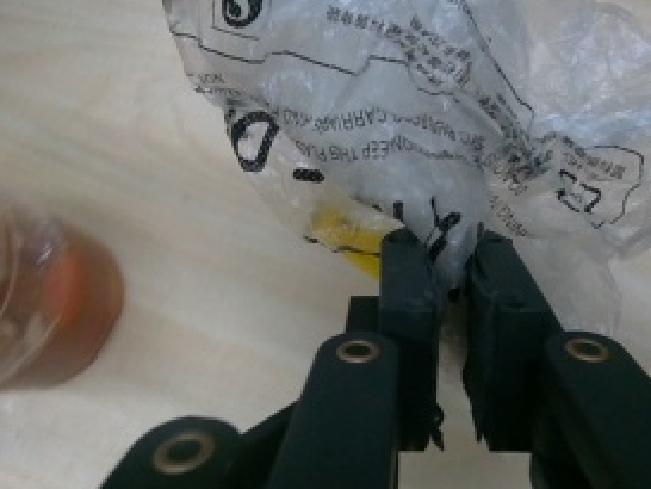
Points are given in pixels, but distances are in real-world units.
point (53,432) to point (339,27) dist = 14.3 cm
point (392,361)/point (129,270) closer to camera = point (392,361)
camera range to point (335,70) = 7.9 cm
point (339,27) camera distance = 7.8 cm
